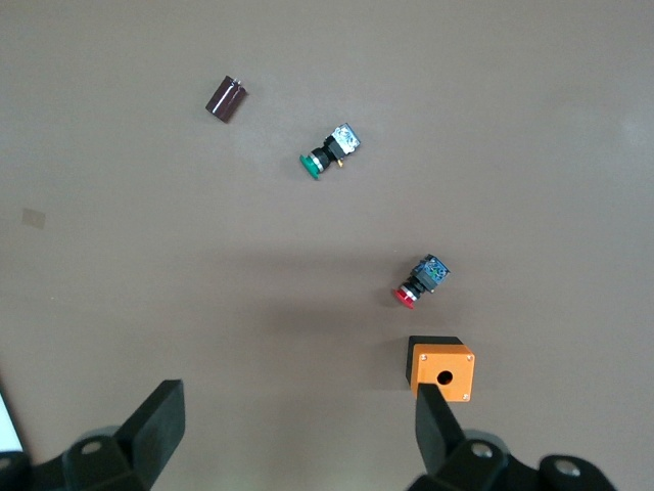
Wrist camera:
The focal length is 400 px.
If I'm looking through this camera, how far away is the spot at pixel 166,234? 0.557 meters
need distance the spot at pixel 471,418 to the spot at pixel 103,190 0.645 meters
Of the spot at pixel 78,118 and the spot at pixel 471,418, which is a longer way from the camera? the spot at pixel 471,418
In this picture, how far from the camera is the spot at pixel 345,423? 0.616 meters
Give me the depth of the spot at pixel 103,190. 0.544 meters
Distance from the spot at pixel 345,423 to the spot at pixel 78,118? 0.585 meters
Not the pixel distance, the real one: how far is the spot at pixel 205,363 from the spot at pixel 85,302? 0.195 meters
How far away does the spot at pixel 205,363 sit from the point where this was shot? 0.592 meters
